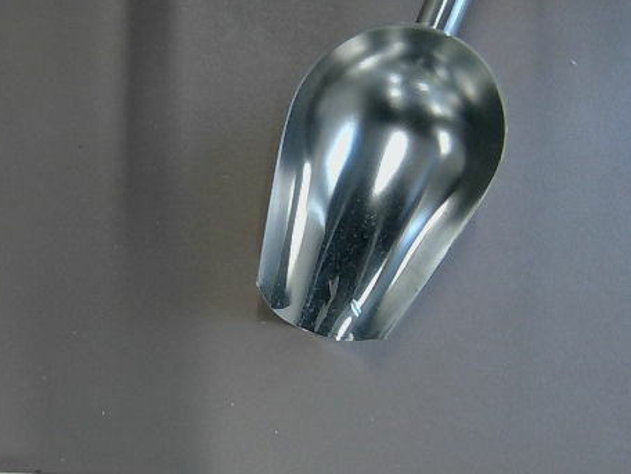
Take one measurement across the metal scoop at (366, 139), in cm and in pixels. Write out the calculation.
Real size ~ 9.5 cm
Edge pixels: (289, 117), (492, 175)
Apparent size = sqrt((492 - 289)**2 + (175 - 117)**2) = 211 px
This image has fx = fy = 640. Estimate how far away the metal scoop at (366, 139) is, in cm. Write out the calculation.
Distance from the camera = focal length * real size / apparent size = 640 * 9.5 / 211 = 28.8 cm
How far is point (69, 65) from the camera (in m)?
0.337
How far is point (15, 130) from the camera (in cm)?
33.8
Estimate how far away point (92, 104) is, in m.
0.336
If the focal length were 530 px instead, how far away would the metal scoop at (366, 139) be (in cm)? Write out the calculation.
Distance from the camera = focal length * real size / apparent size = 530 * 9.5 / 211 = 23.9 cm
